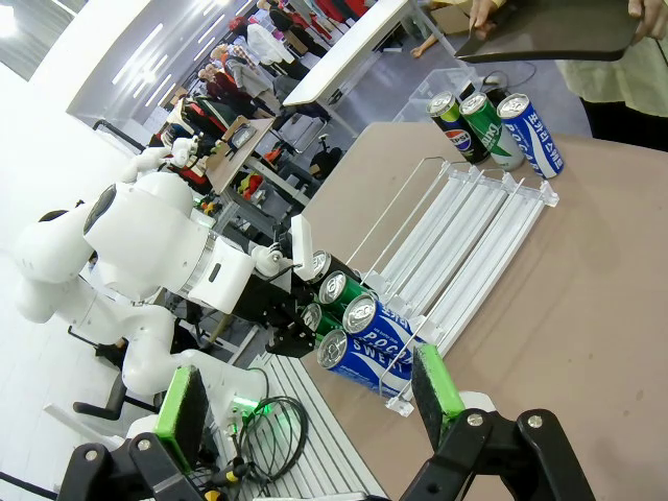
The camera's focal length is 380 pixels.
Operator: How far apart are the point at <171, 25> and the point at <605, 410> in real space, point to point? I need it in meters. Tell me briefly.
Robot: Straight line: 5.33 m.
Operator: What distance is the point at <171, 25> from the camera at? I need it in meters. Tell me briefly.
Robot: 3.90 m from the camera.
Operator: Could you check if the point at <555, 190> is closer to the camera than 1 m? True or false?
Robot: True.
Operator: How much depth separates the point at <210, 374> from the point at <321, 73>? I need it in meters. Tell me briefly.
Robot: The point at <321, 73> is 1.14 m farther back.
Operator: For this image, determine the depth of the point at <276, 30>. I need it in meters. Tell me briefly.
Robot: The depth is 4.28 m.
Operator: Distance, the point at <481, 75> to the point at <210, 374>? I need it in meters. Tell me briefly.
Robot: approx 2.58 m
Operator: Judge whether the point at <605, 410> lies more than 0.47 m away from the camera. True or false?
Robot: False.
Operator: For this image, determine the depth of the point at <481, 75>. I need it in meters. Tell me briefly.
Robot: Roughly 2.38 m from the viewpoint.
